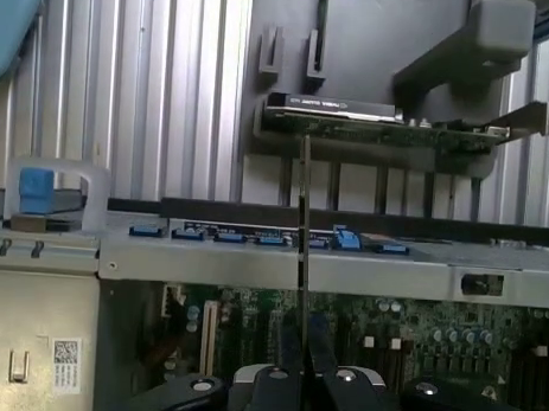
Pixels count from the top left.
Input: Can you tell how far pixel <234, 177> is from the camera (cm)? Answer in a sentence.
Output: Looking through the camera, pixel <234, 177> is about 37 cm away.
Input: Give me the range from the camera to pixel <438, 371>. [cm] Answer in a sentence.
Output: The distance between the lens and pixel <438, 371> is 37 cm.
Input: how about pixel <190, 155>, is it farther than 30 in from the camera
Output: no
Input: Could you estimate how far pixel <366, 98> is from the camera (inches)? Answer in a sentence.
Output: Looking through the camera, pixel <366, 98> is about 15 in away.
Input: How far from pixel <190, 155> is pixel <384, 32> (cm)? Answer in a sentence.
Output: Pixel <190, 155> lies at a distance from pixel <384, 32> of about 18 cm.
